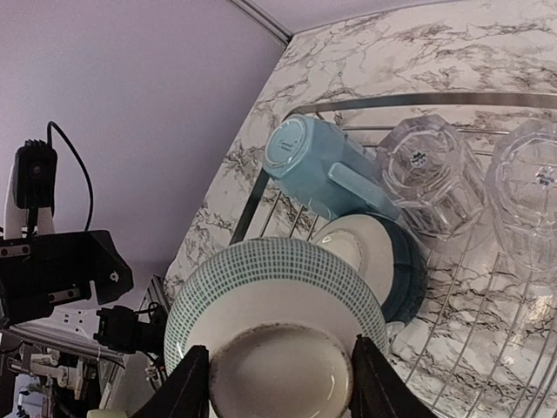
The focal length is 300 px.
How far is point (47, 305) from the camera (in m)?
0.20
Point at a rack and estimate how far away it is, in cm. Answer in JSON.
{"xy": [476, 354], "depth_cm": 18.2}
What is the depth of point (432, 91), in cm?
31.0
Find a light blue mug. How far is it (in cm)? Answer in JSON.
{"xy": [319, 167], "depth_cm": 23.3}
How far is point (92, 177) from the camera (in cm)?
59.7
